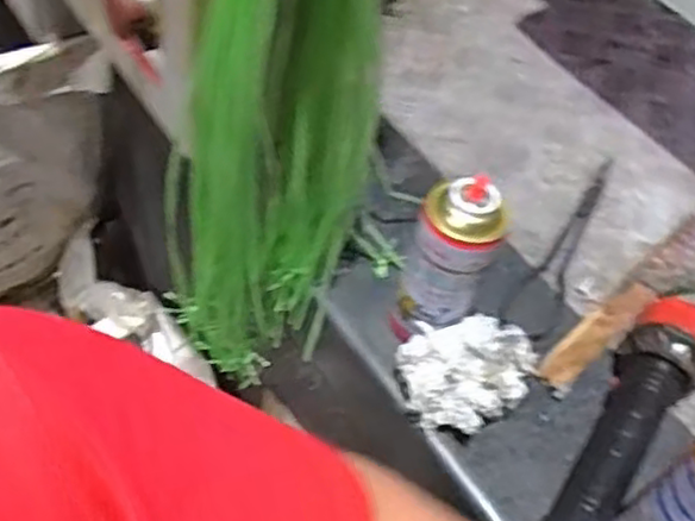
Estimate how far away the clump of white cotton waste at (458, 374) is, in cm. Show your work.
Opposite edges: (395, 370), (536, 370)
Physical size ≈ 11.9 cm
Apparent size = 536 - 395 = 141 px
Focal length ≈ 800 px
Distance from the camera = focal length * physical size / apparent size = 800 * 11.9 / 141 = 67.5 cm
